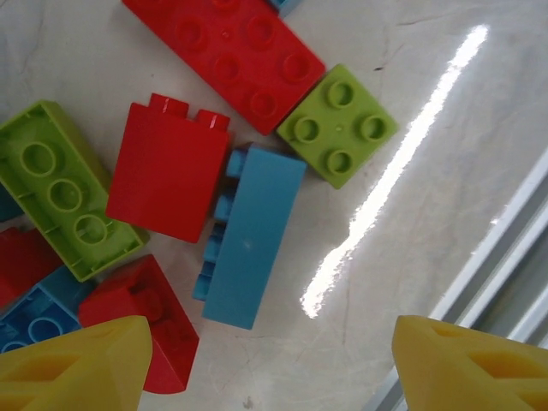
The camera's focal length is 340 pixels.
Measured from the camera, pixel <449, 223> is 15 cm away.
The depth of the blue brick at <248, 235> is 11 cm.
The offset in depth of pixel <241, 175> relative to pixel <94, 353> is 4 cm.
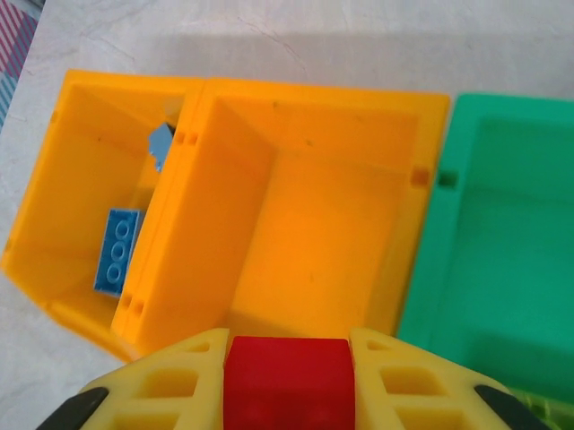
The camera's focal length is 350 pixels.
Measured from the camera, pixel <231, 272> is 23 cm away.
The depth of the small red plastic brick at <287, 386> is 7 cm.
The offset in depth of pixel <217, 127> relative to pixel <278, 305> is -4 cm.
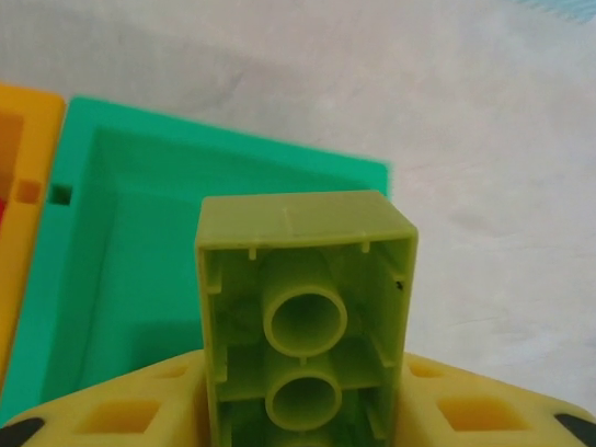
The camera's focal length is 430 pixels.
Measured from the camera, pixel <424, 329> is 25 cm away.
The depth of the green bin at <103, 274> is 20 cm.
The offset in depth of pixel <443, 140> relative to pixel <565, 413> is 22 cm.
